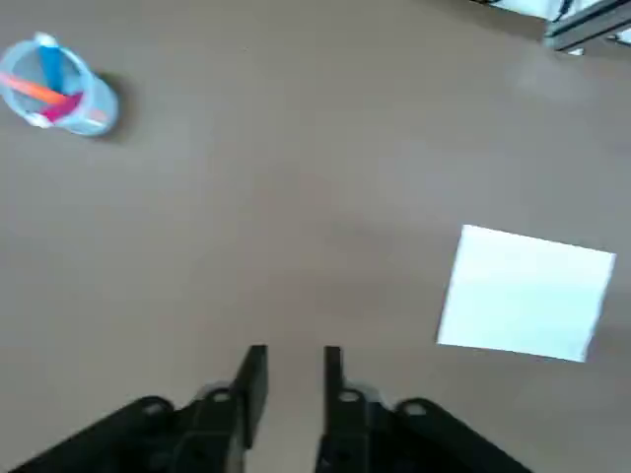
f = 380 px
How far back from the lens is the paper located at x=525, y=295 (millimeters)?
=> 680 mm
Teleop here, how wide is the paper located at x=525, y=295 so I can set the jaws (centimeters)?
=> 20.7 cm
